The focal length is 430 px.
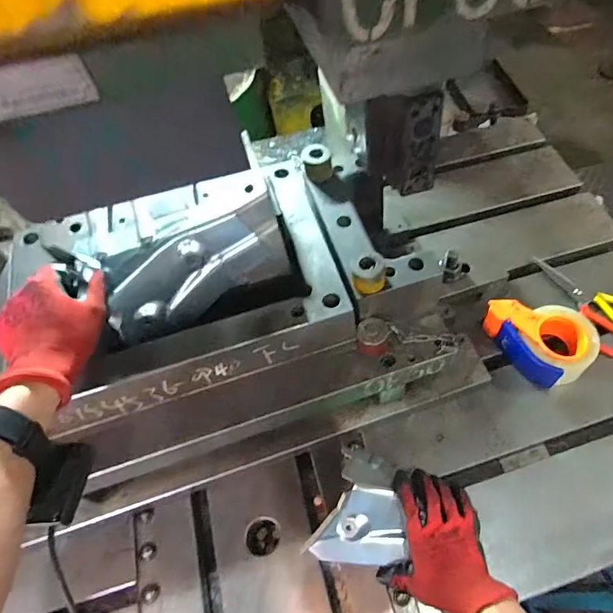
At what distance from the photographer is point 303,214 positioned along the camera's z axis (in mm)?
585

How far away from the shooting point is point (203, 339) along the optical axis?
1.630 ft

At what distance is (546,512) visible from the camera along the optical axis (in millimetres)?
503

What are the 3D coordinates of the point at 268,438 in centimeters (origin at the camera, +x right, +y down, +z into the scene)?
(-5.1, 19.2, 61.7)

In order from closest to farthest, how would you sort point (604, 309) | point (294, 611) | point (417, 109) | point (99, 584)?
1. point (417, 109)
2. point (294, 611)
3. point (99, 584)
4. point (604, 309)

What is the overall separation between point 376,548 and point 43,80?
52.7cm

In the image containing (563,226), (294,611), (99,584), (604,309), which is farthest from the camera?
(563,226)

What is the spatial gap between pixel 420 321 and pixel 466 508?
248 millimetres

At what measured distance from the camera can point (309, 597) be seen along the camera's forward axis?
19.91 inches

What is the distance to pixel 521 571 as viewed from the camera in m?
0.479

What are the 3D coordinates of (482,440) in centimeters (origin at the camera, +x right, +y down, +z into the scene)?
(25.3, 19.2, 57.1)

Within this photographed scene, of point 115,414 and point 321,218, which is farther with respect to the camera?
point 321,218

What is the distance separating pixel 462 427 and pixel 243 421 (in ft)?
1.019

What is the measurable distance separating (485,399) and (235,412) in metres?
0.358

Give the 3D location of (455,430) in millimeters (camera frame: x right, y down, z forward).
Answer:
(218, 181, 589)

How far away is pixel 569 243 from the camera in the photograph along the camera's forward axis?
0.806m

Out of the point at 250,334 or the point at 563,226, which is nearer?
the point at 250,334

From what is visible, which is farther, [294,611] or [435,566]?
[294,611]

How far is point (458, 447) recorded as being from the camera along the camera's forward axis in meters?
0.573

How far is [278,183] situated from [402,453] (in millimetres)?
412

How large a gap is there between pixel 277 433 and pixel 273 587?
197 millimetres

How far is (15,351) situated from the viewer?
1.375 feet

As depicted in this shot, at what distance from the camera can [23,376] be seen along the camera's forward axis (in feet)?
1.264
